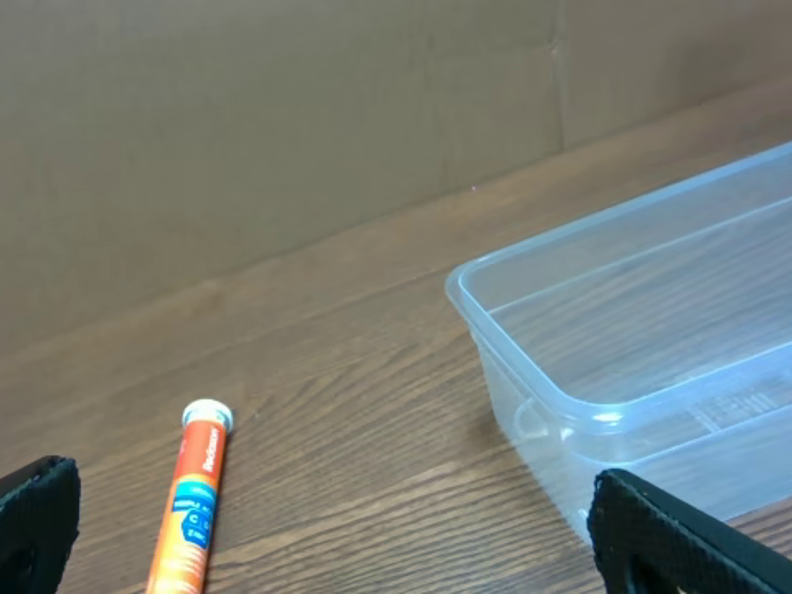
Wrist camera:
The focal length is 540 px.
**How far to the left or right of where the gripper is pointing is the container seen at [664, 319]? I need it in mm. Leave out the unit. Count right as positive.**
212

**How far does the hand need to go straight ahead to be even with the container seen at [664, 319]? I need it in mm. Leave out the unit.**
231

